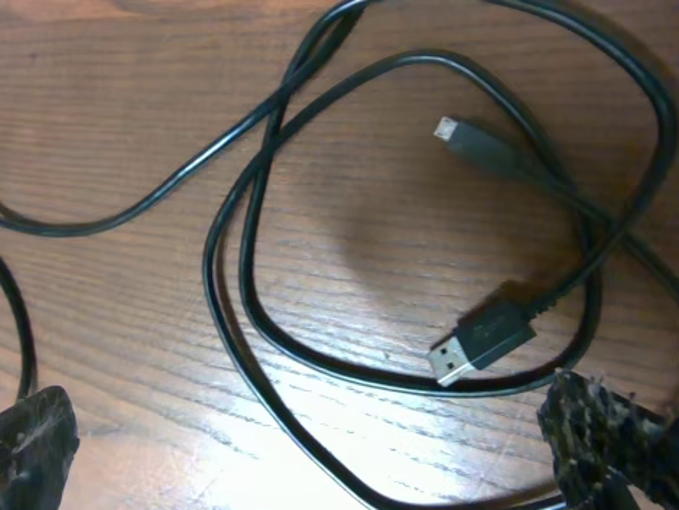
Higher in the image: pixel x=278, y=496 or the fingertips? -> The fingertips.
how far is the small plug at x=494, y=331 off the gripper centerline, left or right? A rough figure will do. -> Right 6 cm.
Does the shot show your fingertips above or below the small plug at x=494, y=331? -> Below.
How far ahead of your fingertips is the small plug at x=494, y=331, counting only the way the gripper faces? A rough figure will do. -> 5 cm.
